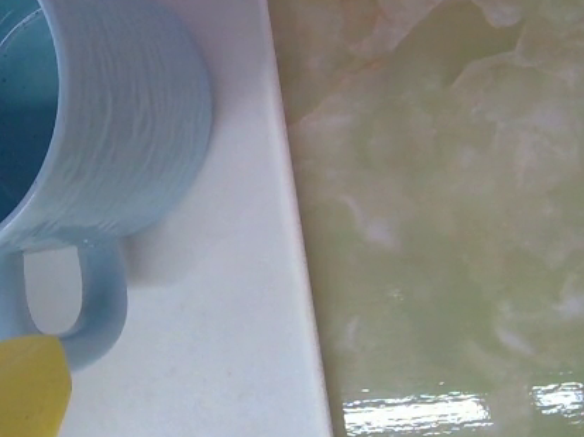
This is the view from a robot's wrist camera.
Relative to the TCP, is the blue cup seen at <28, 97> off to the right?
No.
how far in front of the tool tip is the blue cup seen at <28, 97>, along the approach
137 mm.
